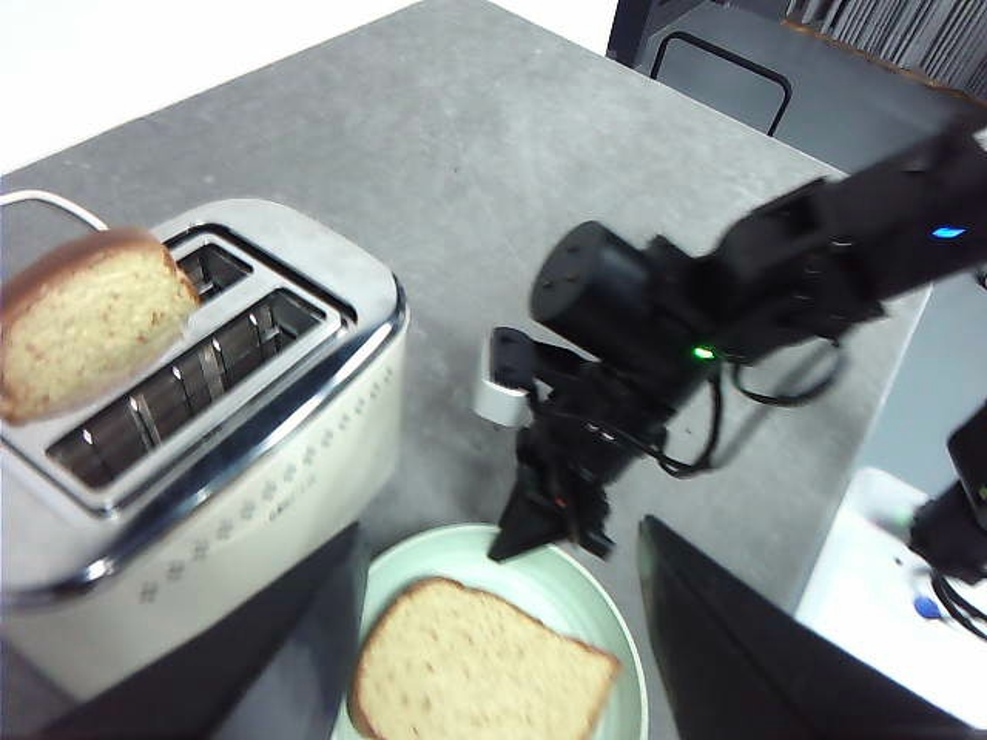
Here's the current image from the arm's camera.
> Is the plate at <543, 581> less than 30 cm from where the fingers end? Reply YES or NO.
NO.
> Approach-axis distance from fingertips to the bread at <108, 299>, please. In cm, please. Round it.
22 cm.
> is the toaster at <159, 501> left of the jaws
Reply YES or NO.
YES.
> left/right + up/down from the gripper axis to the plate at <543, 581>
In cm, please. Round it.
Right by 3 cm and down by 24 cm.
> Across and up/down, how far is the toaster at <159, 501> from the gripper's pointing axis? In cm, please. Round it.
Left by 15 cm and down by 9 cm.
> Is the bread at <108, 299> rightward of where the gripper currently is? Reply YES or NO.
NO.
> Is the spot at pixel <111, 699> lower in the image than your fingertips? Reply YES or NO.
YES.
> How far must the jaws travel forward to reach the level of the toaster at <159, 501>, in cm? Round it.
16 cm.
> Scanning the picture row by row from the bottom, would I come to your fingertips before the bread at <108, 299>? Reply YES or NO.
YES.
